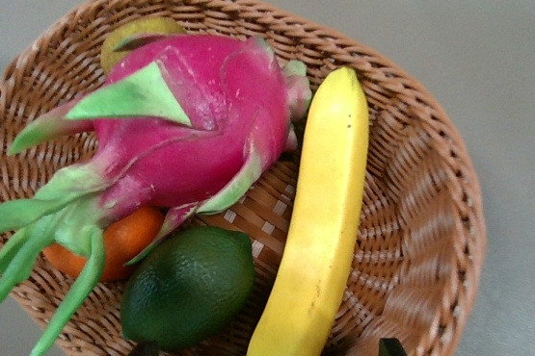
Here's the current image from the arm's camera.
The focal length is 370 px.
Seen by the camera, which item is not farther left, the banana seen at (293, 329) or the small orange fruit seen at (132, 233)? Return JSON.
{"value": "the banana"}

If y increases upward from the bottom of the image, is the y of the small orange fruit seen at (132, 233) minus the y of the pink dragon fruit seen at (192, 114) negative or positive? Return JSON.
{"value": "negative"}

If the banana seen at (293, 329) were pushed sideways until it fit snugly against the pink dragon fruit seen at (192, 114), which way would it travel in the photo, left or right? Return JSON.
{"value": "left"}

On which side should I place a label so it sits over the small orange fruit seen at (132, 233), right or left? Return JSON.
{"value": "left"}

